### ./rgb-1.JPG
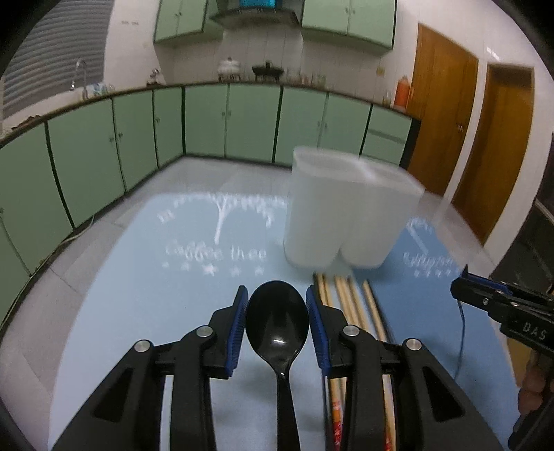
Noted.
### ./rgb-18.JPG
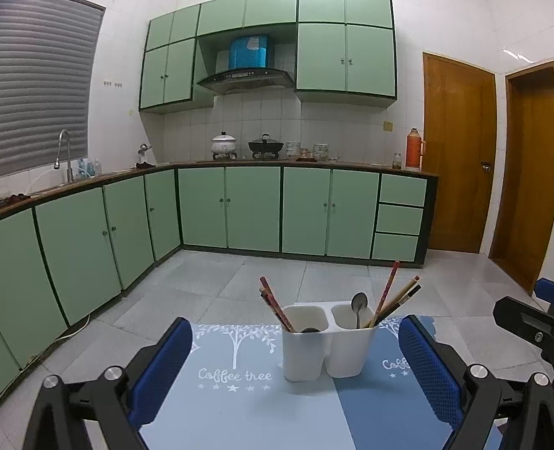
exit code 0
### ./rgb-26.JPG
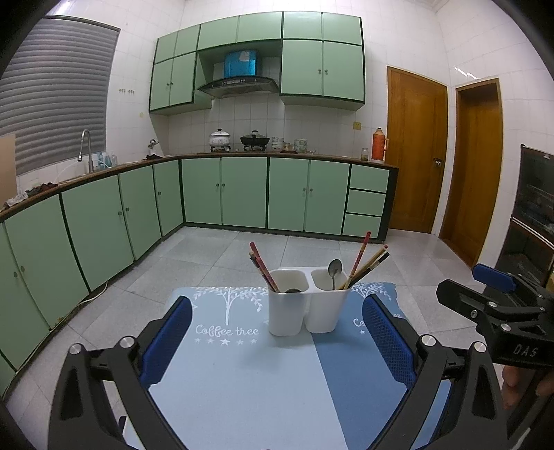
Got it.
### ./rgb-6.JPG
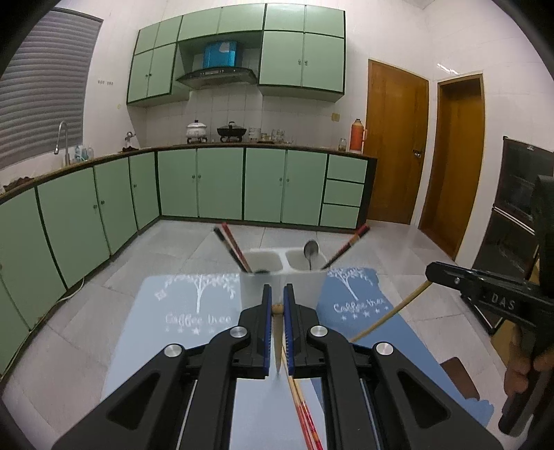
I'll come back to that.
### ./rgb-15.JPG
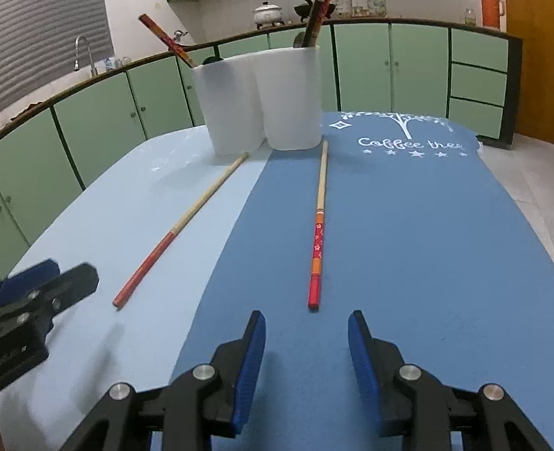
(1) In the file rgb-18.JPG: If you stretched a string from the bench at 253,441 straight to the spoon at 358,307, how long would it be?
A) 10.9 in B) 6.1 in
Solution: A) 10.9 in
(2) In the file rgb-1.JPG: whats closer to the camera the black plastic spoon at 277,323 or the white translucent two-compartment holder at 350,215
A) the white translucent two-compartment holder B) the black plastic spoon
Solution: B) the black plastic spoon
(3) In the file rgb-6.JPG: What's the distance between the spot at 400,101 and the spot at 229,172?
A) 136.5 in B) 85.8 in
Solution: B) 85.8 in
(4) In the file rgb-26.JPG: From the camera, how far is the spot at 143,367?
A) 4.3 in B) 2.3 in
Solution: B) 2.3 in
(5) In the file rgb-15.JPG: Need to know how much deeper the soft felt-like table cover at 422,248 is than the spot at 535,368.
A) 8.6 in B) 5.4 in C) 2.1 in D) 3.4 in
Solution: D) 3.4 in
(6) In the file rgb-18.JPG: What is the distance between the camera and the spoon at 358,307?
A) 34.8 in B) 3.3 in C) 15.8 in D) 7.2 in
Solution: C) 15.8 in
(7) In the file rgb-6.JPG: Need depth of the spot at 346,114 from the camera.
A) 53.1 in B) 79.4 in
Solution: B) 79.4 in
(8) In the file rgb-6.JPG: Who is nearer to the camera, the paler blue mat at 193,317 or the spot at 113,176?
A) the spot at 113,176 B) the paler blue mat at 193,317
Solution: B) the paler blue mat at 193,317
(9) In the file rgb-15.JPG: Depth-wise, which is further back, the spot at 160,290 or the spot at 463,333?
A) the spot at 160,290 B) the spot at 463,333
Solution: A) the spot at 160,290
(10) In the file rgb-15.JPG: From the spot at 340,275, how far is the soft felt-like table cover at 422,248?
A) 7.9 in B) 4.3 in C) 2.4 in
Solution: C) 2.4 in
